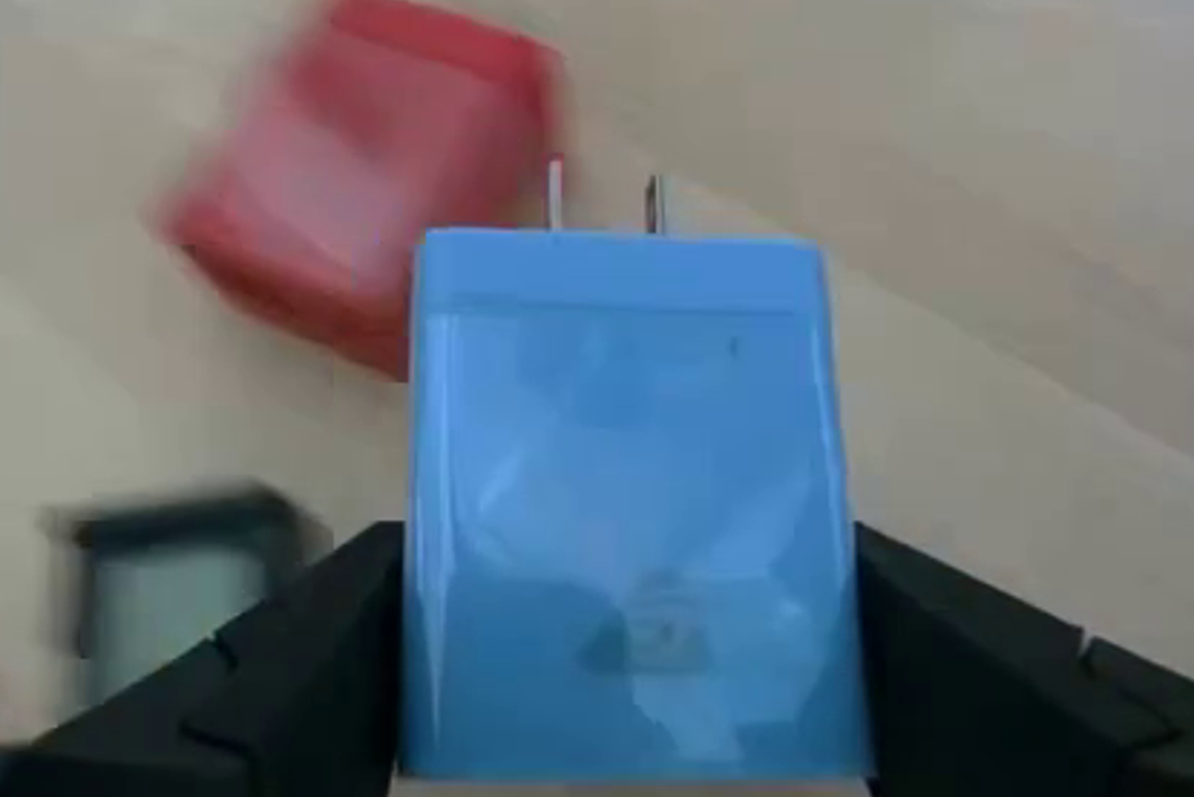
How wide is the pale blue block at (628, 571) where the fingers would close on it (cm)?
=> 4.2
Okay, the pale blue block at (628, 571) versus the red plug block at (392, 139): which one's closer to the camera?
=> pale blue block
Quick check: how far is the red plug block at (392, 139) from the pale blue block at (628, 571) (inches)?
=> 3.4
